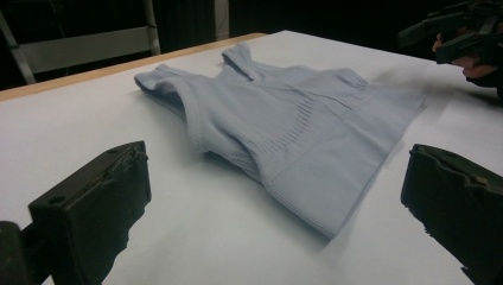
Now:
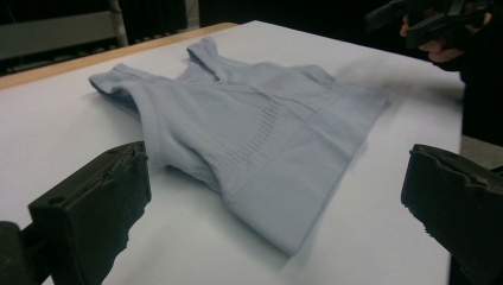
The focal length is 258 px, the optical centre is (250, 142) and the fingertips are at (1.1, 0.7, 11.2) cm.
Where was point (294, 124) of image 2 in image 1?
[329, 119]
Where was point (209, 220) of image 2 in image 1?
[247, 203]
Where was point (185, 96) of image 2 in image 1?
[224, 91]
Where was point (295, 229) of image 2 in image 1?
[334, 214]
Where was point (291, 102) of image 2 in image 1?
[326, 99]
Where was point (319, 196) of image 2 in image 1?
[356, 187]
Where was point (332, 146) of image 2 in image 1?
[368, 142]
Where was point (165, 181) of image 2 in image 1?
[203, 167]
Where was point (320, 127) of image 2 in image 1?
[356, 123]
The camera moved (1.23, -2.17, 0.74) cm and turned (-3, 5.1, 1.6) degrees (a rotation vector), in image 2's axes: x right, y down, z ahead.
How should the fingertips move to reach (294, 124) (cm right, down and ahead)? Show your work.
Same point in image 1: (329, 119)
Lens distortion: small
Without the rotation = (329, 119) rotated by (3, -5.1, -1.6) degrees = (304, 104)
Shift in y = 104 - 124 = -20 px
Pixels from centre = 104 - 142 = -38 px
Depth = (focal length * move down - pixels from centre * move ahead) / shift = (258 * (-2.17) - (-38) * 0.74) / (-20) = (-559.86 - (-28.12)) / (-20) = -531.74 / (-20) = 26.6 cm
Right of the camera = (x - centre x) * depth / focal length = (294 - 250) * 26.6 / 258 = 4.5 cm
Down from the camera = (y - centre y) * depth / focal length = (124 - 142) * 26.6 / 258 = -1.9 cm
Offset = (right, down, depth) - fingertips = (4.5, -1.9, 26.6) - (1.1, 0.7, 11.2) = (3.4, -2.6, 15.4) cm
Between the fingers? no
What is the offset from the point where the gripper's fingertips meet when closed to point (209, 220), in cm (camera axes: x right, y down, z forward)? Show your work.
Same point in image 1: (247, 203)
Lens distortion: small
Without the rotation = (247, 203) rotated by (3, -5.1, -1.6) degrees = (226, 190)
Shift in y = 190 - 220 = -30 px
Pixels from centre = 190 - 142 = 48 px
Depth = (focal length * move down - pixels from centre * move ahead) / shift = (258 * (-2.17) - 48 * 0.74) / (-30) = (-559.86 - 35.52) / (-30) = -595.38 / (-30) = 19.8 cm
Right of the camera = (x - centre x) * depth / focal length = (209 - 250) * 19.8 / 258 = -3.1 cm
Down from the camera = (y - centre y) * depth / focal length = (220 - 142) * 19.8 / 258 = 6.0 cm
Offset = (right, down, depth) - fingertips = (-3.1, 6.0, 19.8) - (1.1, 0.7, 11.2) = (-4.2, 5.3, 8.6) cm
Between the fingers? no
